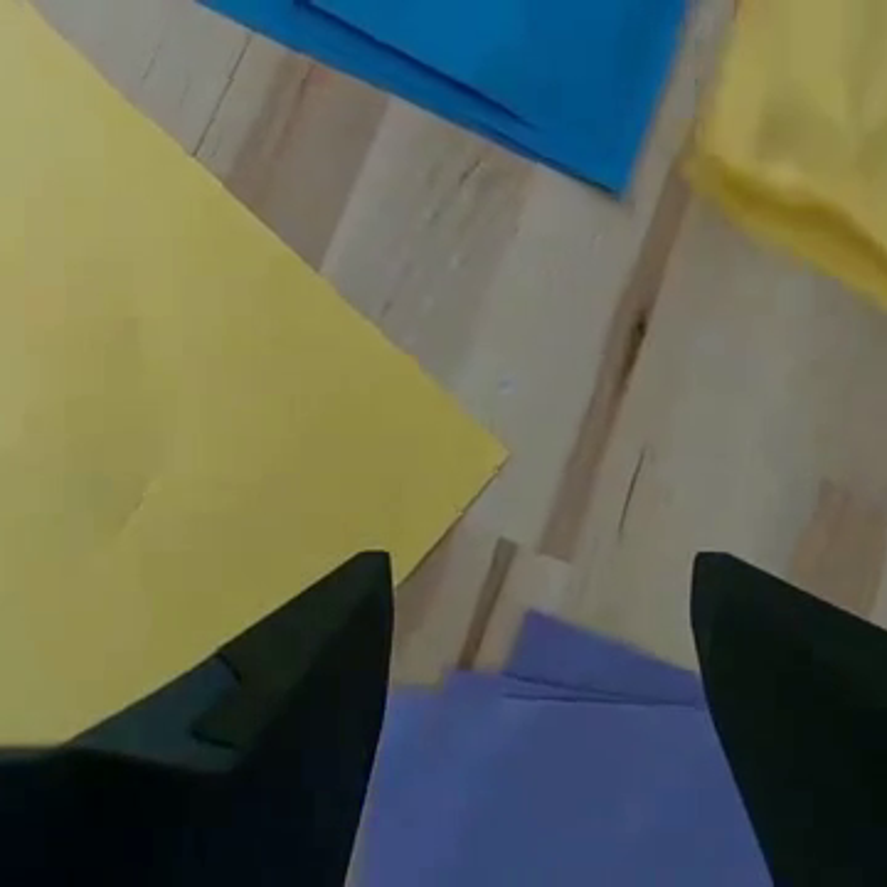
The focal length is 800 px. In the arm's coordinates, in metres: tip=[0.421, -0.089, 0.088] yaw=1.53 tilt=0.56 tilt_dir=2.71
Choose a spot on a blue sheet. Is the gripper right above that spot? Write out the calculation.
Blue sheet: at (538, 70)
Going straight down, the gripper lands at: (420, 586)
Gap right in the image ≈ 0.030 m
Gap up in the image ≈ 0.140 m
Image right, in the arm's axes = (cos(yaw), sin(yaw)) = (cos(1.53), sin(1.53)) = (0.041, 0.999)
Image up, in the arm's axes = (-sin(yaw), cos(yaw)) = (-0.999, 0.041)
Move = gap right · image right + gap up · image up = 0.030 · (0.041, 0.999) + 0.140 · (-0.999, 0.041) = (-0.139, 0.036) m
New position = tip + move = (0.421, -0.089) + (-0.139, 0.036) = (0.282, -0.053) m
Distance to move = √((-0.139)² + 0.036²) = 0.144 m
Lined up (within 0.02 m)? 0.144 ≥ 0.02, so no
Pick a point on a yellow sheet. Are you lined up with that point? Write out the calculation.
Yellow sheet: at (55, 427)
Going straight down, the gripper lands at: (420, 586)
Gap right in the image ≈ -0.087 m
Gap up in the image ≈ 0.036 m
Image right, in the arm's axes = (cos(yaw), sin(yaw)) = (cos(1.53), sin(1.53)) = (0.041, 0.999)
Image up, in the arm's axes = (-sin(yaw), cos(yaw)) = (-0.999, 0.041)
Move = gap right · image right + gap up · image up = -0.087 · (0.041, 0.999) + 0.036 · (-0.999, 0.041) = (-0.040, -0.085) m
New position = tip + move = (0.421, -0.089) + (-0.040, -0.085) = (0.381, -0.174) m
Distance to move = √((-0.040)² + (-0.085)²) = 0.094 m
Lined up (within 0.02 m)? 0.094 ≥ 0.02, so no
